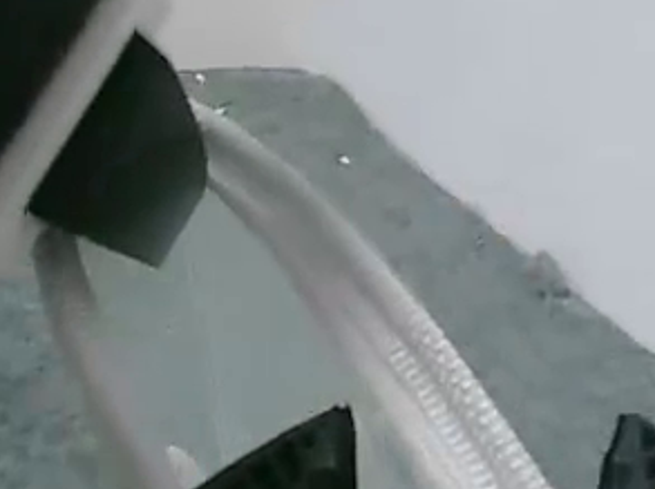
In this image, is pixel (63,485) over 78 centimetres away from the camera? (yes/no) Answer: no
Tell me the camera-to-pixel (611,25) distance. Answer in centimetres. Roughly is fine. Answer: approximately 51 centimetres
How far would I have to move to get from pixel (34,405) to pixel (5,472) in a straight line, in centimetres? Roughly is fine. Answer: approximately 3 centimetres
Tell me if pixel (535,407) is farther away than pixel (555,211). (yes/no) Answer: no
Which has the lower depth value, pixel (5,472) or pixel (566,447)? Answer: pixel (5,472)
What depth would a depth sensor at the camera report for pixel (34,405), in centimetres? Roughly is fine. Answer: approximately 37 centimetres
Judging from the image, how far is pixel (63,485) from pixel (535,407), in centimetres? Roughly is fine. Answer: approximately 20 centimetres
